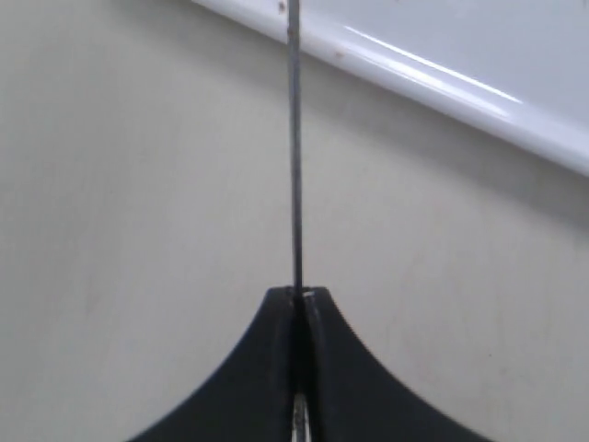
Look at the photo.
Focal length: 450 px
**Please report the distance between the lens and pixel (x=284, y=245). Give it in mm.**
180 mm or so.

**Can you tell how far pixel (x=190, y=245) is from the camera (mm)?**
Its depth is about 184 mm.

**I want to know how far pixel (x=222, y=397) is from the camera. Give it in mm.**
Depth: 70 mm.

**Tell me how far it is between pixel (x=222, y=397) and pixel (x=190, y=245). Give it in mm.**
Close to 120 mm.

